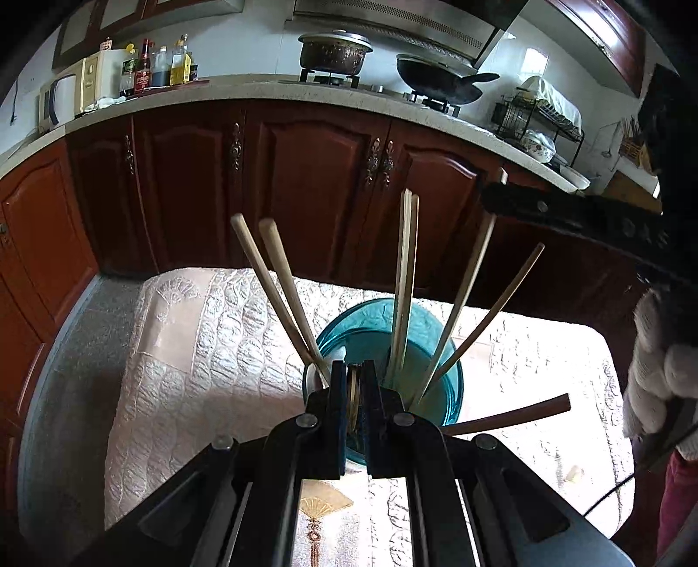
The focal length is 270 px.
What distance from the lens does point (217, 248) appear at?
34.61 inches

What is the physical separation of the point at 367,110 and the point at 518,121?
2.958 ft

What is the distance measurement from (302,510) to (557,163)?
58.63 inches

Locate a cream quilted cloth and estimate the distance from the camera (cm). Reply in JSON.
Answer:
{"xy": [210, 340], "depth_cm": 26.9}

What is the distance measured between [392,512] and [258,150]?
2.729 ft

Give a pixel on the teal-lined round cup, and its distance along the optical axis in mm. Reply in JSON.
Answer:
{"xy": [430, 332], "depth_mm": 210}

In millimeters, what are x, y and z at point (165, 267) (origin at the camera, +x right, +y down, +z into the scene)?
(-752, -134, 911)

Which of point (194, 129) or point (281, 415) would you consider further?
point (194, 129)

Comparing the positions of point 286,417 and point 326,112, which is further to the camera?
point 326,112

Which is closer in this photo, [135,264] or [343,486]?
[343,486]

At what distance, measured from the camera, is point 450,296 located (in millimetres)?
1107

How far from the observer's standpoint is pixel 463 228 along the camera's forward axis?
0.865 metres

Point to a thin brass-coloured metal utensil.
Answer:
(354,395)

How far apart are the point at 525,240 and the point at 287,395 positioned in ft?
3.459

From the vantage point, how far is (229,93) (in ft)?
1.635

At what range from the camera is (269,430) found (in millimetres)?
240

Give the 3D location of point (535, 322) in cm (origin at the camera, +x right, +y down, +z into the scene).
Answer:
(31.9, 4.0, 37.4)

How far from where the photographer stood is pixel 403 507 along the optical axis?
0.207m

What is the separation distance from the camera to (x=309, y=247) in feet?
2.984

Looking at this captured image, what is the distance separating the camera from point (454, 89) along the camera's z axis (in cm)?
63.2

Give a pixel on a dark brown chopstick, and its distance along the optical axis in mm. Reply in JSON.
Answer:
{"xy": [511, 415], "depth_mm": 127}
